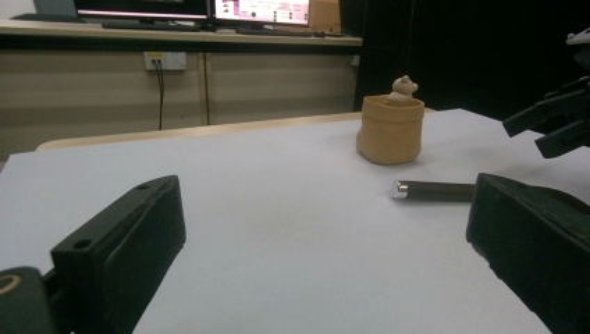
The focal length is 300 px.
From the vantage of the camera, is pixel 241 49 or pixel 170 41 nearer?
pixel 170 41

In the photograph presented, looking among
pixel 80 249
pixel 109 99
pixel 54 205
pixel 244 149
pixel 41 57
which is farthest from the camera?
pixel 109 99

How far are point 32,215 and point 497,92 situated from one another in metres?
1.17

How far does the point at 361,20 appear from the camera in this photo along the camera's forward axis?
168.8 cm

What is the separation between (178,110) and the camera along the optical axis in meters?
1.44

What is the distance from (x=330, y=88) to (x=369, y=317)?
5.439ft

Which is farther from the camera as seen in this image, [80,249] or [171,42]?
[171,42]

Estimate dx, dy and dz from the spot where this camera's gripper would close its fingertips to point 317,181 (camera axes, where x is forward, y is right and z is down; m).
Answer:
(0.226, 0.016, 0.008)

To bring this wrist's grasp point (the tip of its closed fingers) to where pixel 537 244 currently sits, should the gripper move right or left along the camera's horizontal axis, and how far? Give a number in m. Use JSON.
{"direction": "right", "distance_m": 0.045}

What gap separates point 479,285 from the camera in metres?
0.22

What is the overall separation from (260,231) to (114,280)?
0.659ft

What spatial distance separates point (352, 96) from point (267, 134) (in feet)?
4.86

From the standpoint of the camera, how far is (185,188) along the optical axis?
31.1 centimetres

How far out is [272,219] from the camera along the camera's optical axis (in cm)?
27.4

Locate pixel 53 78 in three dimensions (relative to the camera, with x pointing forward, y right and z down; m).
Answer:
(1.168, -0.944, -0.347)

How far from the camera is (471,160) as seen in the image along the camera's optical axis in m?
0.42

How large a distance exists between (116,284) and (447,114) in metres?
0.67

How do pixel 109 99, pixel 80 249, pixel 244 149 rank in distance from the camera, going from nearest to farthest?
pixel 80 249 < pixel 244 149 < pixel 109 99

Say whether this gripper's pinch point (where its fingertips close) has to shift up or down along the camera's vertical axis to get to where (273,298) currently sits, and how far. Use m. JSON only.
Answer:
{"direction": "down", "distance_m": 0.078}

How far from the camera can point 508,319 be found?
0.19 meters

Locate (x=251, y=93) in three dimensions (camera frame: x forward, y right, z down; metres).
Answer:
(1.571, -0.230, -0.383)

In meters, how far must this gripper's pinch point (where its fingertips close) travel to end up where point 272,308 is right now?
0.11

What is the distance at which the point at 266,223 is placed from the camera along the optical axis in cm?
26.8

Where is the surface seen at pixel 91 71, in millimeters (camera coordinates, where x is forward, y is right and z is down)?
(1213, -827, -388)

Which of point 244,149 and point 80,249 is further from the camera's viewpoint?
point 244,149

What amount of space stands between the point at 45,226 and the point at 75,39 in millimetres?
1219

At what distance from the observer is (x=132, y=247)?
0.07m
